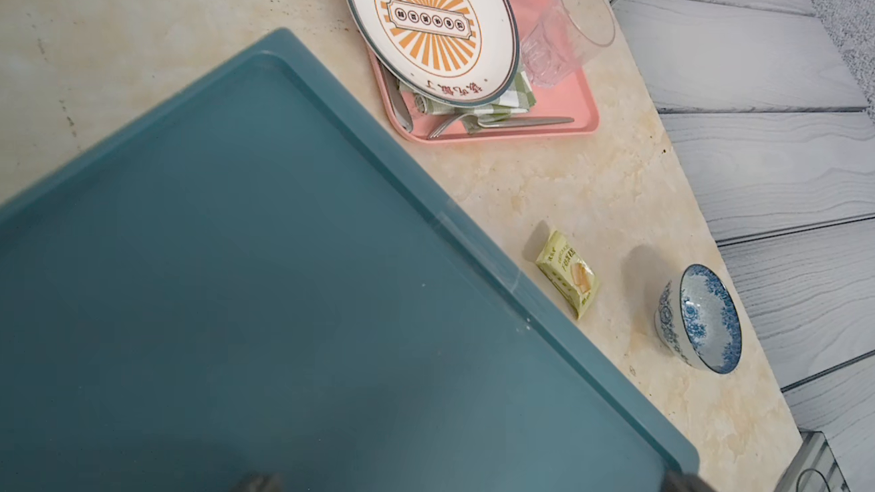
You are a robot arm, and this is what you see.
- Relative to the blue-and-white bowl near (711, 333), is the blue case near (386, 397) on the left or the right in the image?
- Left.
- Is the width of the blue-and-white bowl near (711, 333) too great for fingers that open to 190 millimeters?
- No.
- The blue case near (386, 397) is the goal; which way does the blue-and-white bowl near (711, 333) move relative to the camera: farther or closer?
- Closer.
